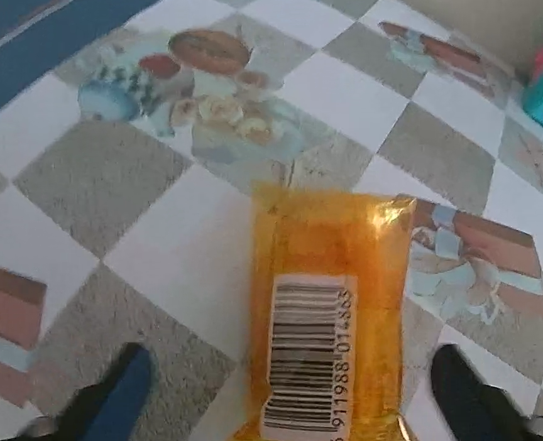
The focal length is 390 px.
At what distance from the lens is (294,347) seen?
10.2 cm

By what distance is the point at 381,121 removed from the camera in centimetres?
20.8

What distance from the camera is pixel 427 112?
0.728ft

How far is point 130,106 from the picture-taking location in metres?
0.186

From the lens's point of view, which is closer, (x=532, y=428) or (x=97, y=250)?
(x=532, y=428)

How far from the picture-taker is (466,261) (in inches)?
6.71

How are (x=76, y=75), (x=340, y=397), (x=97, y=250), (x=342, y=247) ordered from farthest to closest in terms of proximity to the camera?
(x=76, y=75)
(x=97, y=250)
(x=342, y=247)
(x=340, y=397)

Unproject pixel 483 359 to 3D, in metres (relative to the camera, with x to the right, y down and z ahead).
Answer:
(0.095, 0.062, 0.147)

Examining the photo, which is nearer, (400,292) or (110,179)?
(400,292)

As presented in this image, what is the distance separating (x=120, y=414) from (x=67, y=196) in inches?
4.27

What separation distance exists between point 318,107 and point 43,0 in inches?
9.51

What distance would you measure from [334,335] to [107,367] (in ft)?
0.272

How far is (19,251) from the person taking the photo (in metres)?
0.139

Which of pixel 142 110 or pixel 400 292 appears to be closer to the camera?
pixel 400 292

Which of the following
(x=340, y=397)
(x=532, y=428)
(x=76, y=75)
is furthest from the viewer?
(x=76, y=75)

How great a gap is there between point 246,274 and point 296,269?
0.041 metres

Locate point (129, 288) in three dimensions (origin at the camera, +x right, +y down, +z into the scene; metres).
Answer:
(-0.055, 0.025, 0.140)

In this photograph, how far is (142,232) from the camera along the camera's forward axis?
0.152m

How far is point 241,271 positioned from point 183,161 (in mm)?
59

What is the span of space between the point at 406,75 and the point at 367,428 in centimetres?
22.4

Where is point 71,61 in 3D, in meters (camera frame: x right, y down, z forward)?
(-0.122, -0.098, 0.199)

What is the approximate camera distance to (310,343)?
102 millimetres

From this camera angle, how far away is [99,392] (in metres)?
0.078
